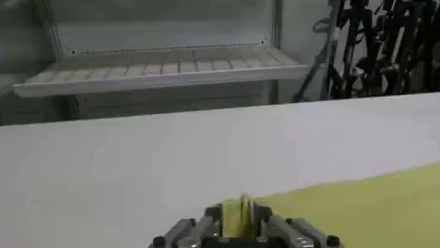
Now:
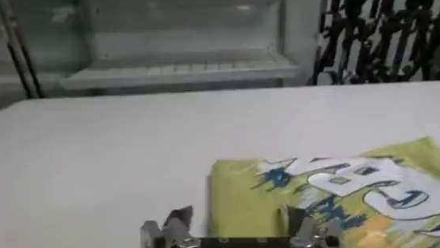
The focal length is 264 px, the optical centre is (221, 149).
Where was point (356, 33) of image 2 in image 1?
[361, 26]
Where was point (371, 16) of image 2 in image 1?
[384, 7]
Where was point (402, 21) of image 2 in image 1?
[406, 14]
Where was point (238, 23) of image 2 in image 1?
[228, 14]
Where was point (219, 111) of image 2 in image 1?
[251, 145]
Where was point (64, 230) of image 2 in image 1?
out of view
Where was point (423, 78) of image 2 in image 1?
[424, 75]
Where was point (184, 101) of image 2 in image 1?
[196, 128]
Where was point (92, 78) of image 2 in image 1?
[57, 83]
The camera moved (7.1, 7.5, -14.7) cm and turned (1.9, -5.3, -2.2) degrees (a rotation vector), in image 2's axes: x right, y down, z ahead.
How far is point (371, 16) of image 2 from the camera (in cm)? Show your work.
In image 1: (384, 7)
Lens distortion: small
Corrected for the turn = (384, 7) rotated by (-1.9, 5.3, 2.2) degrees = (422, 16)
Disparity in x = 422 − 371 = 51 px
Pixels from centre = 422 − 221 = 201 px
Depth = (focal length × move right − pixels from centre × move ahead) ÷ disparity = (264 × 7.1 − 201 × (-14.7)) ÷ 51 = (1874.4 − (-2954.7)) ÷ 51 = 4829.1 ÷ 51 = 94.7 cm
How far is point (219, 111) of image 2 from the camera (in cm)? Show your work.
In image 1: (251, 145)
Lens distortion: small
Corrected for the turn = (251, 145) rotated by (-1.9, 5.3, 2.2) degrees = (276, 155)
Disparity in x = 276 − 219 = 57 px
Pixels from centre = 276 − 221 = 55 px
Depth = (focal length × move right − pixels from centre × move ahead) ÷ disparity = (264 × 7.1 − 55 × (-14.7)) ÷ 57 = (1874.4 − (-808.5)) ÷ 57 = 2682.9 ÷ 57 = 47.1 cm
